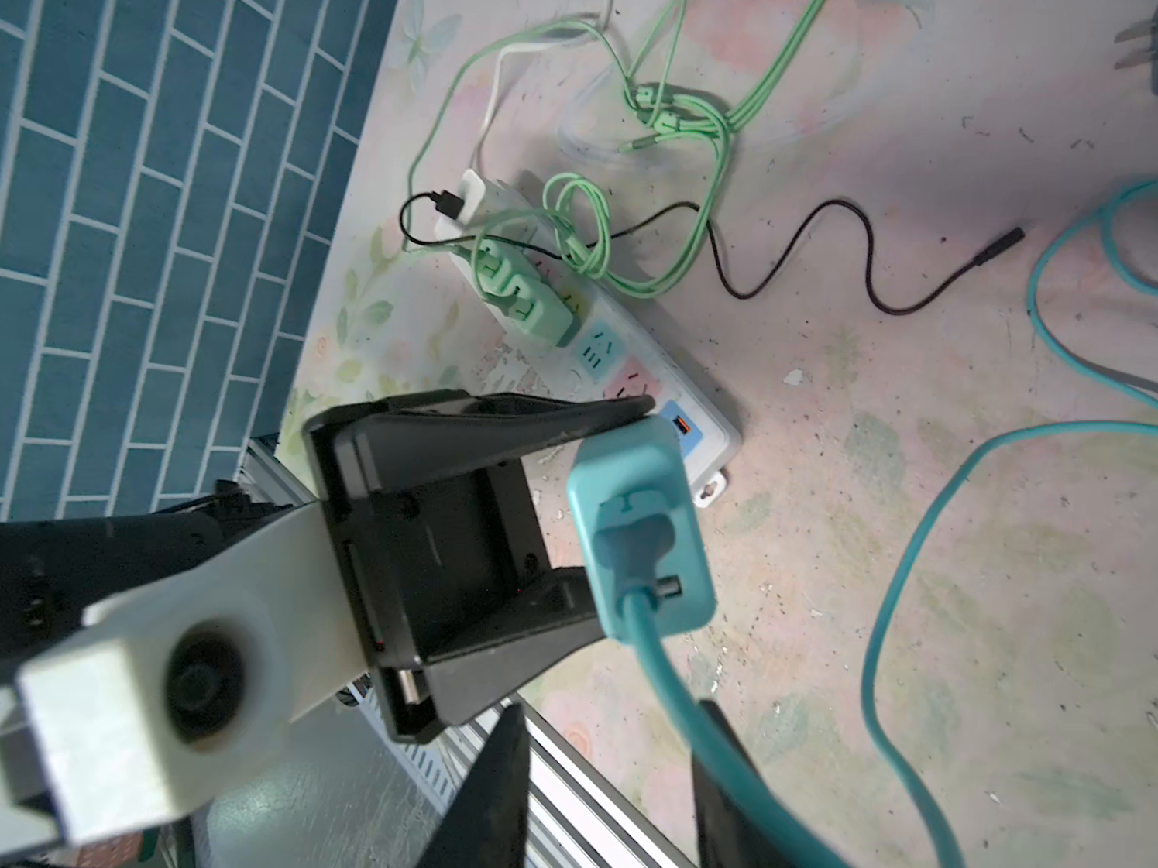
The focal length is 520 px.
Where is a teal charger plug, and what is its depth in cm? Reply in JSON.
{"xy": [628, 481], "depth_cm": 10.9}
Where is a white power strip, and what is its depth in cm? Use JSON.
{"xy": [613, 361], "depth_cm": 37.3}
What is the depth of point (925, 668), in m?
0.289
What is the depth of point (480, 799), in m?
0.071
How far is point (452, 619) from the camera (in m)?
0.164
